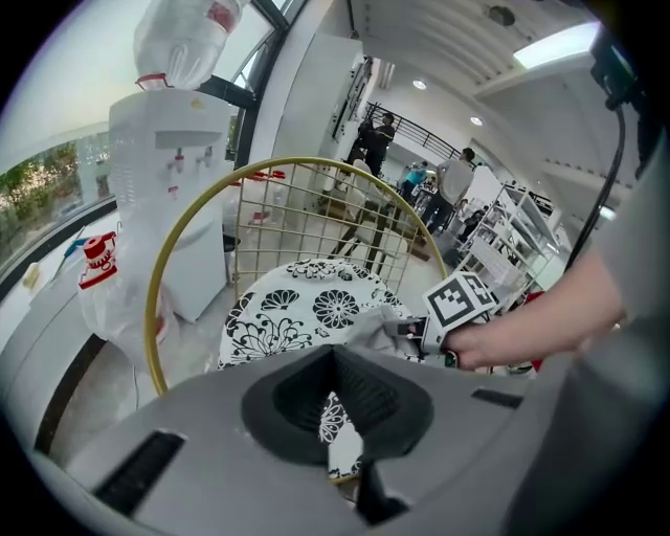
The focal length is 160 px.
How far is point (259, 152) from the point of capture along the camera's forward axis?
1.18 meters

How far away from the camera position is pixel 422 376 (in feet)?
0.20

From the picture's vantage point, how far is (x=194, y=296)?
541 mm

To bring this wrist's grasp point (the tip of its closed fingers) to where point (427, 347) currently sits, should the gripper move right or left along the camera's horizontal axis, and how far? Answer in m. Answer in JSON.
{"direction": "right", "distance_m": 0.130}

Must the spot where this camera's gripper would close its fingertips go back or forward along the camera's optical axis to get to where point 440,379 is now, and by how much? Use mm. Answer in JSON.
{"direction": "back", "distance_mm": 54}

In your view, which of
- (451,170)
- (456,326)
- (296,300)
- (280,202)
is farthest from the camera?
(451,170)

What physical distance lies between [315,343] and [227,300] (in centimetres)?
69.0

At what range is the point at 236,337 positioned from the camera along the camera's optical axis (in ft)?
0.65

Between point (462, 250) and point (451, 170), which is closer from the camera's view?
point (451, 170)

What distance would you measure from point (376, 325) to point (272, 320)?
0.673 ft

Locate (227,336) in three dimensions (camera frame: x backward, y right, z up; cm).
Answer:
(-19.5, -15.2, -9.7)

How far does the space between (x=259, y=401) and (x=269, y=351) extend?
0.20 metres

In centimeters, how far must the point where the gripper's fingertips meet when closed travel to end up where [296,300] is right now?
18.9

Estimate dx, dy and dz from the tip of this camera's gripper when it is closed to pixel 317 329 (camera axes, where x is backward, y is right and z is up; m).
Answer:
(-0.179, -0.037, -0.060)

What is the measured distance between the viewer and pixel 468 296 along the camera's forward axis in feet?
0.55

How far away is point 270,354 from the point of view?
0.716 ft

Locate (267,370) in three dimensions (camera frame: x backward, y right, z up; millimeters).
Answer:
(-68, -33, -50)

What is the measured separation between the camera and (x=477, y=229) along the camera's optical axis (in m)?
2.31

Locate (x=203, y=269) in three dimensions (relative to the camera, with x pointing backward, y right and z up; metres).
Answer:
(-0.553, -0.537, -0.001)

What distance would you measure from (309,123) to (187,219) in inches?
56.38

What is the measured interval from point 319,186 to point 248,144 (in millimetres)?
894

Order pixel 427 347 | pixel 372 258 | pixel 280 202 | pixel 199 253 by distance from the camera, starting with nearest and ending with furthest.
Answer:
pixel 427 347
pixel 199 253
pixel 372 258
pixel 280 202

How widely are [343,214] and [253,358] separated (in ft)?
6.91

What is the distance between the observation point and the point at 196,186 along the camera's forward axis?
0.37 m

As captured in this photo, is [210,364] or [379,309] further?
[210,364]

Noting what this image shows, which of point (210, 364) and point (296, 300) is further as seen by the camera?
point (210, 364)

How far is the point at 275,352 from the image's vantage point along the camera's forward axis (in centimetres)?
22.5
